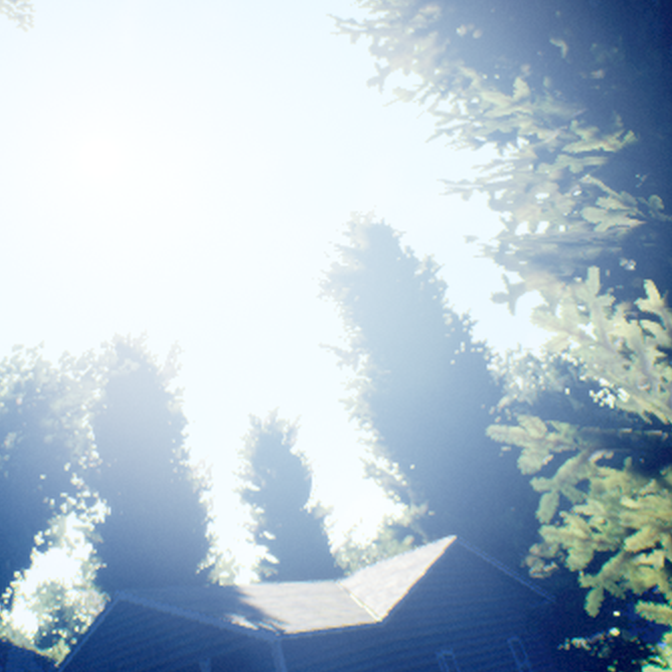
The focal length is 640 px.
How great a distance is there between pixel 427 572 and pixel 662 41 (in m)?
19.0

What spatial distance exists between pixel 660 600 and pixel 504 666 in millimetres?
45827

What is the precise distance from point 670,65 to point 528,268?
9.02ft

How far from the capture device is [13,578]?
3212 cm

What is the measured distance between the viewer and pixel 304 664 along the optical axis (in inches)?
881

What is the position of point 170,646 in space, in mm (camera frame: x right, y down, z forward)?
(-4750, 8301, 18997)

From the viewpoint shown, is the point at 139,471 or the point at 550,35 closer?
the point at 550,35

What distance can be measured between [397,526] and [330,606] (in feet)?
38.8

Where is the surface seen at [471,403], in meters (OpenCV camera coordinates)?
(6.20, 2.87, 34.08)

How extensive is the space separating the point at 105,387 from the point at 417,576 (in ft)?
55.5

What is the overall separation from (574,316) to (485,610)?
22.6 m

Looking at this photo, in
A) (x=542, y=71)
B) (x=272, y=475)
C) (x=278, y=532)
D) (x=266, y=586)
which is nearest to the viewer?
(x=542, y=71)

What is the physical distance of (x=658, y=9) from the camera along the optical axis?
7.24 metres

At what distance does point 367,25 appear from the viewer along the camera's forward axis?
929 centimetres

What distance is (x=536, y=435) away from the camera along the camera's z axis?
691 cm

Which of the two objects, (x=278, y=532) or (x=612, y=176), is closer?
(x=612, y=176)

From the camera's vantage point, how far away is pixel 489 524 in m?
31.1

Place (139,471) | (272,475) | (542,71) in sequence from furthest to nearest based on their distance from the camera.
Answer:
(272,475), (139,471), (542,71)

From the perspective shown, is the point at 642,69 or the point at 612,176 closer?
the point at 642,69

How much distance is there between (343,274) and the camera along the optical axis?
121 ft

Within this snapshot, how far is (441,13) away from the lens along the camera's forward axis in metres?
9.26

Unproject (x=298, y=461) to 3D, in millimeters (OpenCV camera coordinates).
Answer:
(-2584, 7059, 40339)

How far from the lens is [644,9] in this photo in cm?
730
